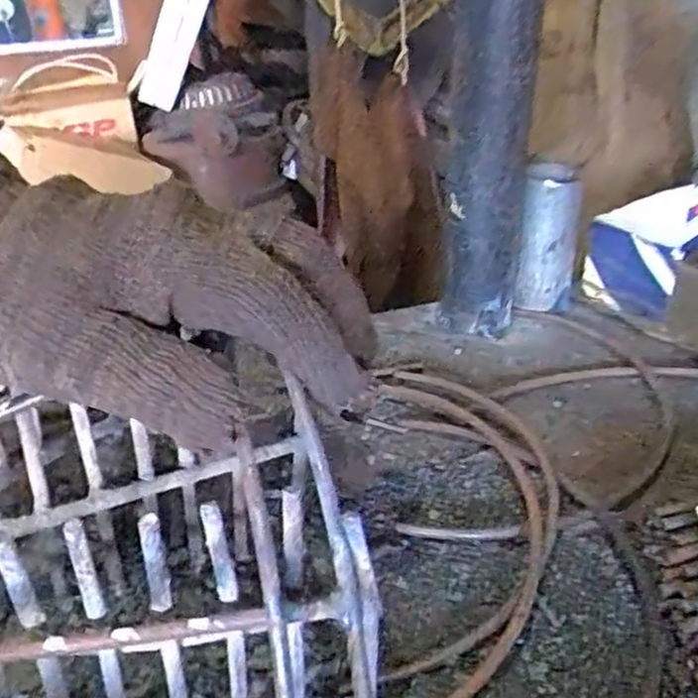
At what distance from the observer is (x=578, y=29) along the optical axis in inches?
33.30

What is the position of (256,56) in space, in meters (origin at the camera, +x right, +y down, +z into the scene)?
(-0.228, -0.720, 1.813)

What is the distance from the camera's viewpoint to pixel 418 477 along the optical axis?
0.377 m

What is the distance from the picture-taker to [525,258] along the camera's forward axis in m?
0.497

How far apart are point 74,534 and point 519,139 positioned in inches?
12.95

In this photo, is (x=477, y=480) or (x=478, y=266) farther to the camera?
(x=478, y=266)

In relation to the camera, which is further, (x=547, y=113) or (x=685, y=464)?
(x=547, y=113)

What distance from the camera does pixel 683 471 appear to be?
0.388 meters

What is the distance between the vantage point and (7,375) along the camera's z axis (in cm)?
23.8

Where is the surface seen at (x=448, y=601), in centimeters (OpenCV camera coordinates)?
(4.2, 10.6, 30.9)

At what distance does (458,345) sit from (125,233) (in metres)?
0.292

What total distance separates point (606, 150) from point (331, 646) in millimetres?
752

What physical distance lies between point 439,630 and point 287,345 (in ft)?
0.448

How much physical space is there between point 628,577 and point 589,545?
0.073 feet

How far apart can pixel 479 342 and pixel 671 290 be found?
0.123 m

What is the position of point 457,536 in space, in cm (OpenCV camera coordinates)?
(4.9, 8.5, 33.2)

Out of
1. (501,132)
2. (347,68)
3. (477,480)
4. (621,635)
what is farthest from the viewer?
(347,68)

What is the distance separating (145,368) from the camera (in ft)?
0.749

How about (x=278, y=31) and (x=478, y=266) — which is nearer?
(x=478, y=266)

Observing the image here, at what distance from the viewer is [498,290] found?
0.482 meters

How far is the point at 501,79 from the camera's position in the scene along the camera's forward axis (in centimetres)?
41.9

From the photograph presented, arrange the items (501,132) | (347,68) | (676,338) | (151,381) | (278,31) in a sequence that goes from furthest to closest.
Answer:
(278,31), (347,68), (676,338), (501,132), (151,381)

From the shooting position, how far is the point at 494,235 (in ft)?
1.526
